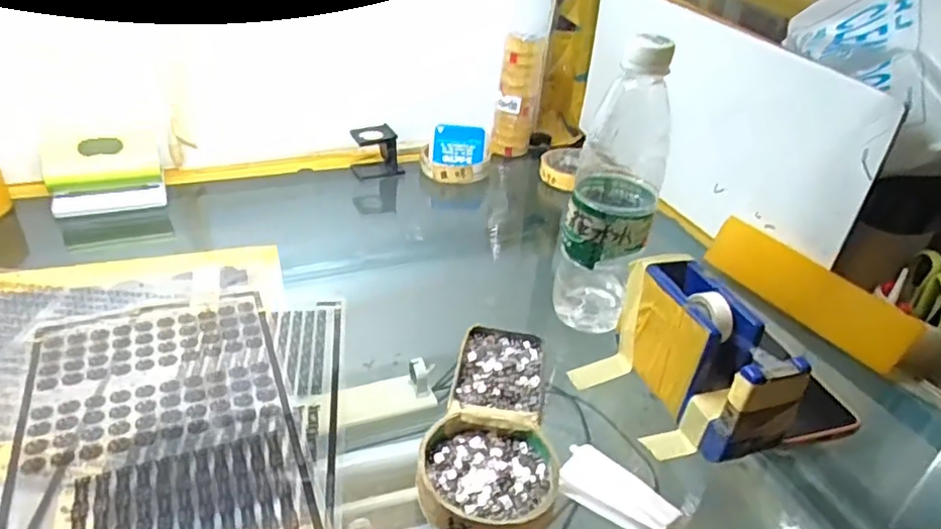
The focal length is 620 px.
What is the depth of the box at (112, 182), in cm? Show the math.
Endpoints: (44, 182), (162, 168)
Physical span ≈ 11.6 cm
Span in pixels = √((162 − 44)² + (182 − 168)²) = 119 px
Distance = focal length × physical span ÷ span in pixels = 620 × 11.6 ÷ 119 = 60.4 cm
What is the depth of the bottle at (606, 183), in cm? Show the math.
Endpoints: (659, 35), (580, 332)
Physical span ≈ 23.0 cm
Span in pixels = √((659 − 580)² + (332 − 35)²) = 307 px
Distance = focal length × physical span ÷ span in pixels = 620 × 23.0 ÷ 307 = 46.4 cm
